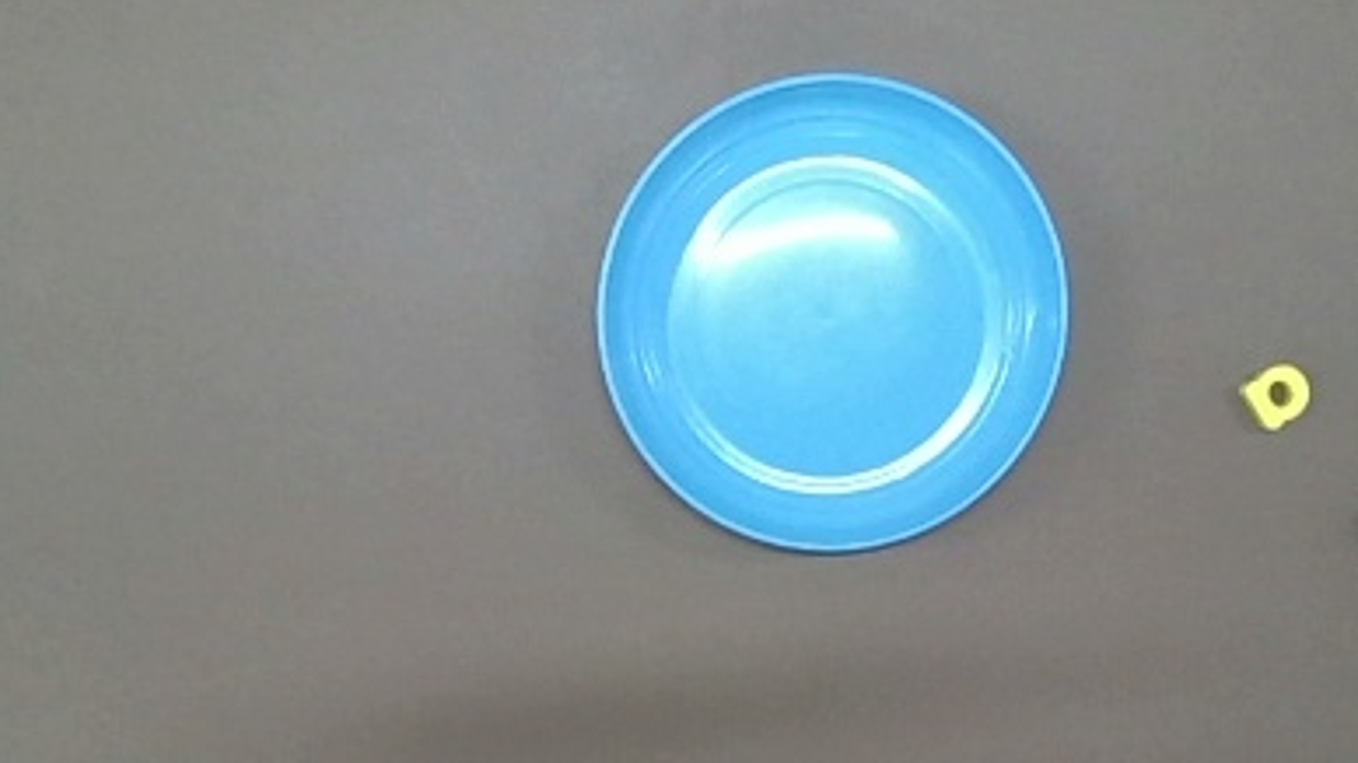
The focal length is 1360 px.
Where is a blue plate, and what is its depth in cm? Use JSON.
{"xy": [834, 302], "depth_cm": 58.3}
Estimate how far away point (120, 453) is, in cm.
59.3
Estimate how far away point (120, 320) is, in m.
0.584
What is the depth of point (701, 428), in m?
0.587
